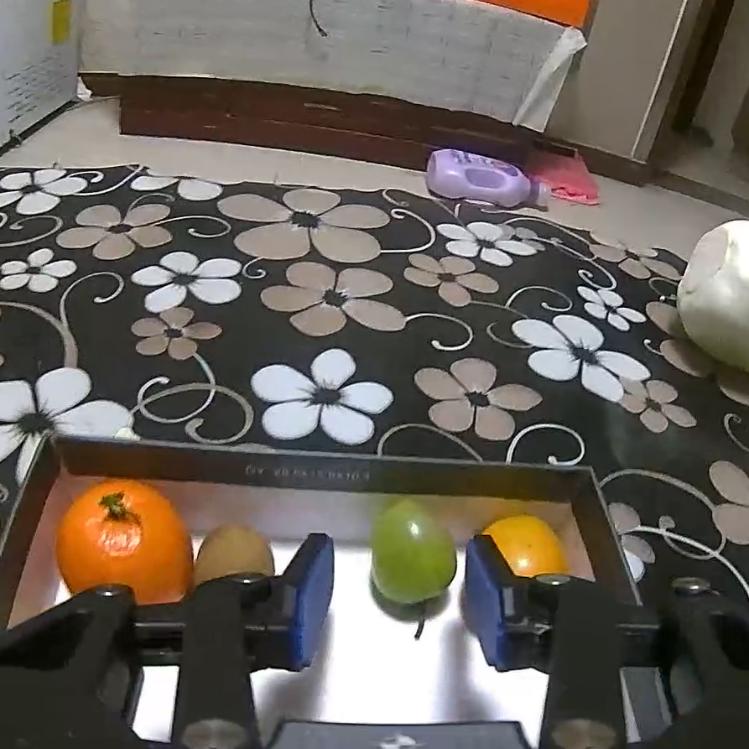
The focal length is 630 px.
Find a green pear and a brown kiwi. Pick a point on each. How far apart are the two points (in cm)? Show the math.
Green pear: pixel (413, 562), depth ≈ 18.4 cm
Brown kiwi: pixel (232, 555), depth ≈ 17.4 cm
Difference in the image plane ≈ 5.2 cm
Depth difference = 18.4 − 17.4 = 1.0 cm
Distance = √(difference in the image plane² + depth difference²) = √(5.2² + 1.0²) = 5.3 cm
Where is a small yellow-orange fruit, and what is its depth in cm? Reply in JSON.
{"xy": [528, 543], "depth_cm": 18.7}
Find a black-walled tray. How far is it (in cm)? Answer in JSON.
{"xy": [319, 465], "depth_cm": 18.6}
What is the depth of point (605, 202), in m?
1.831
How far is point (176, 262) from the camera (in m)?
0.321
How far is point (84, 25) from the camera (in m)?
1.601
